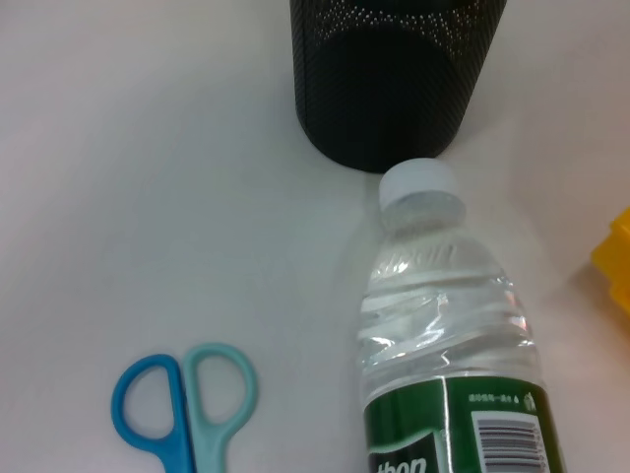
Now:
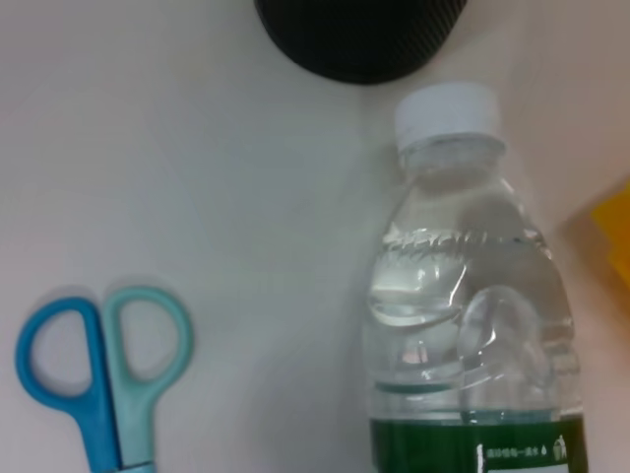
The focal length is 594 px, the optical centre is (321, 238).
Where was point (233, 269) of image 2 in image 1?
[289, 326]
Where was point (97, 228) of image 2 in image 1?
[177, 298]
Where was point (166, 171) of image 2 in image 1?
[231, 250]
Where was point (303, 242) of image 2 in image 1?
[346, 301]
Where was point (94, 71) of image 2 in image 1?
[173, 178]
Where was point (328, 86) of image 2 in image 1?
[359, 175]
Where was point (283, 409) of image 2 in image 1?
[338, 446]
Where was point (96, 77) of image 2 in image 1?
[175, 182]
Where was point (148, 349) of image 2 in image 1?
[220, 397]
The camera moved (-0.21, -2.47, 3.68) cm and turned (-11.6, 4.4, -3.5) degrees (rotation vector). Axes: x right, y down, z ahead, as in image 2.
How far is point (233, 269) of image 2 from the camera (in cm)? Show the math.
Same point in image 1: (289, 326)
Lens distortion: small
Without the rotation = (289, 326) rotated by (11.6, -4.4, 3.5) degrees = (242, 202)
Shift in y = 202 − 269 = -67 px
Pixels from centre = 202 − 238 = -36 px
Depth = (focal length × move down − pixels from centre × move ahead) ÷ shift = (594 × (-2.47) − (-36) × 3.68) ÷ (-67) = (-1467.18 − (-132.48)) ÷ (-67) = -1334.7 ÷ (-67) = 19.9 cm
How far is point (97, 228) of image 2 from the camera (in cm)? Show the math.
Same point in image 1: (177, 298)
Lens distortion: small
Without the rotation = (177, 298) rotated by (11.6, -4.4, 3.5) degrees = (128, 167)
Shift in y = 167 − 228 = -61 px
Pixels from centre = 167 − 238 = -71 px
Depth = (focal length × move down − pixels from centre × move ahead) ÷ shift = (594 × (-2.47) − (-71) × 3.68) ÷ (-61) = (-1467.18 − (-261.28)) ÷ (-61) = -1205.9 ÷ (-61) = 19.8 cm
